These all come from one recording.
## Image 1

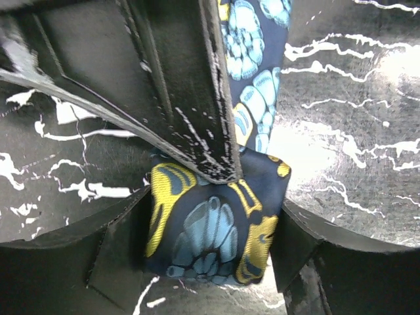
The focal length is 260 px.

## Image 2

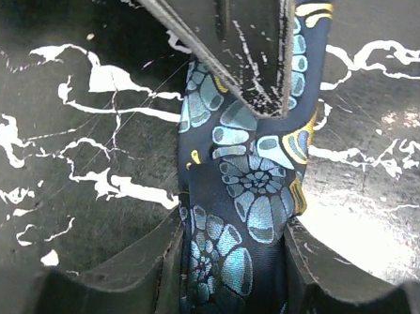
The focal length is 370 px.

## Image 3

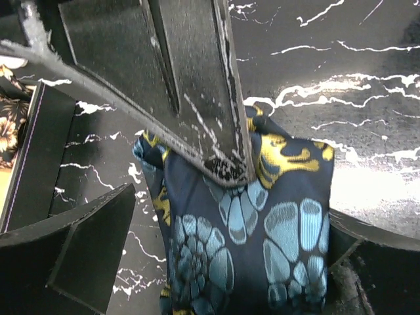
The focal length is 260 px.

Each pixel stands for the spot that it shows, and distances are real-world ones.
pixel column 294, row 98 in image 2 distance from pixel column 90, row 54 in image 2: 9 centimetres.
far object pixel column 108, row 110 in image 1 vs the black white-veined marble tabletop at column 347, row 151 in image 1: The black white-veined marble tabletop at column 347, row 151 in image 1.
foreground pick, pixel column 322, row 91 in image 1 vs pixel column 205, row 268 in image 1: Pixel column 205, row 268 in image 1.
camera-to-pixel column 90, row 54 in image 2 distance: 17 centimetres.
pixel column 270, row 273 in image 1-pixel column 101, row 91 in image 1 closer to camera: Pixel column 101, row 91 in image 1.
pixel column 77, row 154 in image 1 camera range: 15 centimetres.
